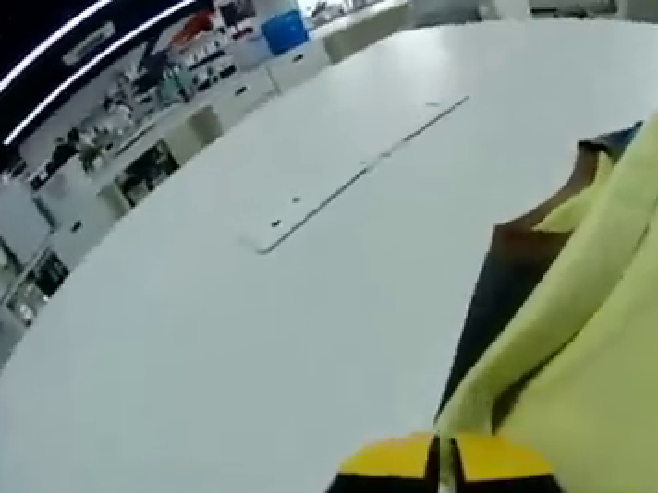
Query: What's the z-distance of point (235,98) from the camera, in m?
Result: 2.114 meters
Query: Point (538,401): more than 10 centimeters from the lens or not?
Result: yes
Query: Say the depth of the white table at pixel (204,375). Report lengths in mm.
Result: 271 millimeters
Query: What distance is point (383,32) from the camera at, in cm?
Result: 270.5 centimeters
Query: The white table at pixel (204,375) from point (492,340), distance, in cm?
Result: 20.6 centimeters
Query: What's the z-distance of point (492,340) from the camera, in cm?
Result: 17.4 centimeters
